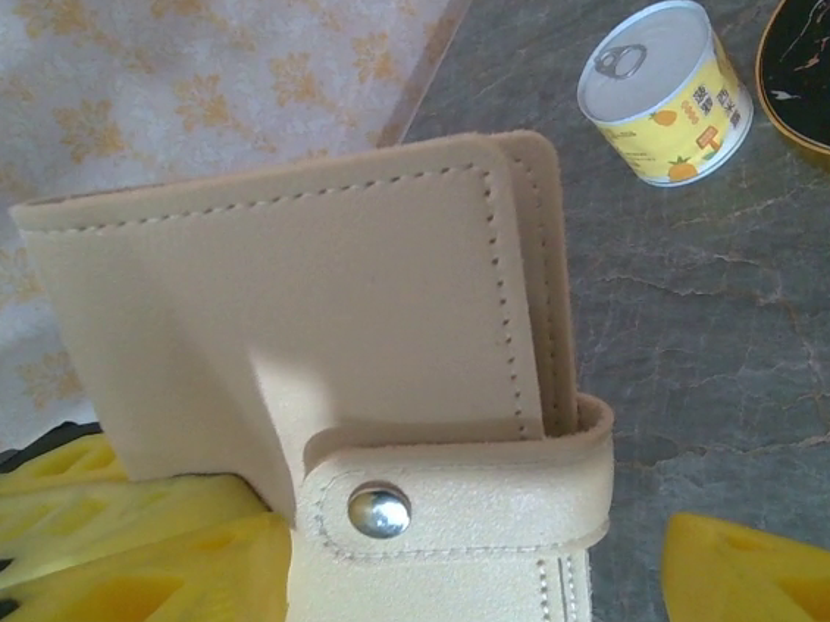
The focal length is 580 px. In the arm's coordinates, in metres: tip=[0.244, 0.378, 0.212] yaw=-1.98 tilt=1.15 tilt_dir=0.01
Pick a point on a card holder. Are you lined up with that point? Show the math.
Card holder: pixel (325, 330)
Where the gripper would land, going straight down: (478, 540)
Gap right in the picture ≈ 0.003 m
Gap up in the picture ≈ 0.023 m
Picture right, in the arm's axes = (cos(yaw), sin(yaw)) = (cos(-1.98), sin(-1.98)) = (-0.398, -0.917)
Picture up, in the arm's axes = (-sin(yaw), cos(yaw)) = (0.917, -0.398)
Move = gap right × picture right + gap up × picture up = 0.003 × (-0.398, -0.917) + 0.023 × (0.917, -0.398) = (0.020, -0.012) m
Goal = tip + move = (0.244, 0.378) + (0.020, -0.012) = (0.264, 0.366) m
Length of the move = √(0.020² + (-0.012)²) = 0.023 m
Lined up (within 0.02 m)? 0.023 ≥ 0.02, so no
